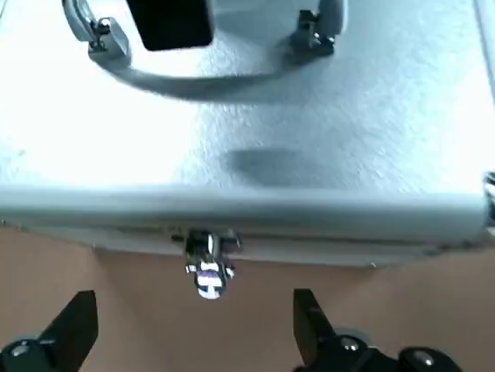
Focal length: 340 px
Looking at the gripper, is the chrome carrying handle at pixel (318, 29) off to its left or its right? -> Right.
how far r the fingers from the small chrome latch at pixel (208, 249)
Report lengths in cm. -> 2.1cm.
